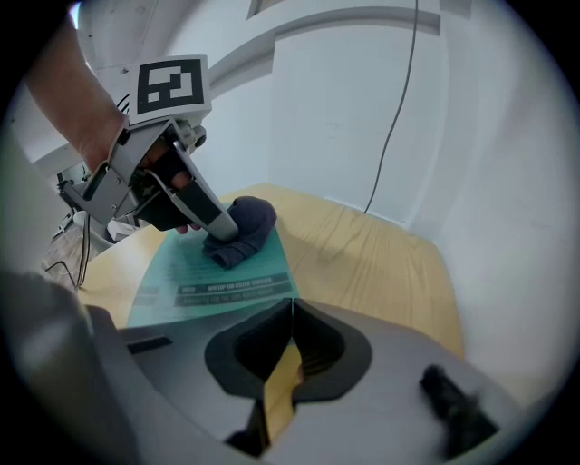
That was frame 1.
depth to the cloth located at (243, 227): 151 mm
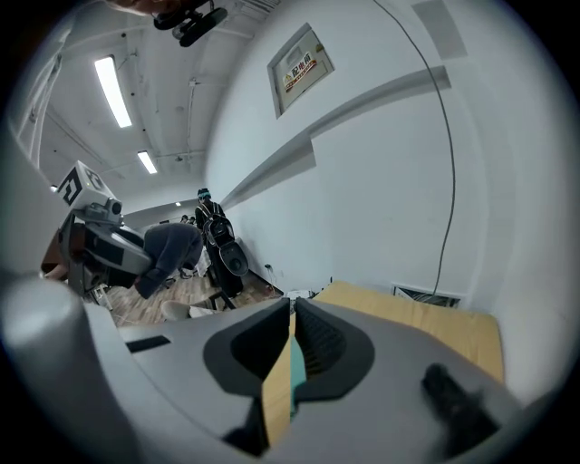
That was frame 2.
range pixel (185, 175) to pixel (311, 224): 4887 mm
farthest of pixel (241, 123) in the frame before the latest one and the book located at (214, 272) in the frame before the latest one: pixel (241, 123) in the frame before the latest one
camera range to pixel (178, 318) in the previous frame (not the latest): 84 mm
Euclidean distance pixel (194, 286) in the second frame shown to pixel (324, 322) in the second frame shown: 3324 mm
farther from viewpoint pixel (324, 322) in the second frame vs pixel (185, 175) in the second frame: pixel (185, 175) in the second frame
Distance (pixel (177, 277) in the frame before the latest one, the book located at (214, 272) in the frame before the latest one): 42 mm
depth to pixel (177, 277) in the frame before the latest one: 116 mm
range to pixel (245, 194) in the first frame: 402 mm
